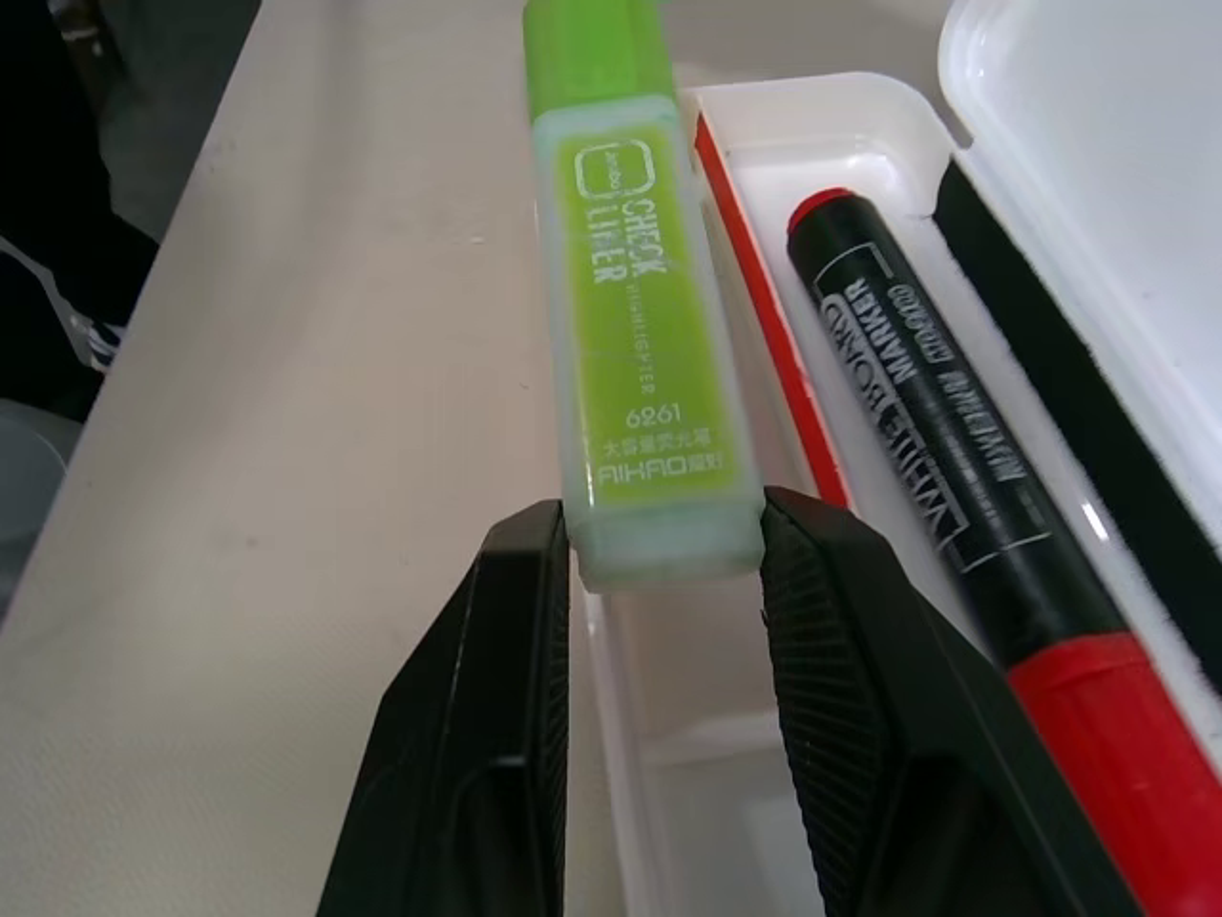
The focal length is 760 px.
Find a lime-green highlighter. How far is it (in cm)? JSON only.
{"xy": [663, 495], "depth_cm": 8.7}
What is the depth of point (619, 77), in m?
0.114
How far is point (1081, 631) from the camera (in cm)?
10.2
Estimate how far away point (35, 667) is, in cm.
11.4
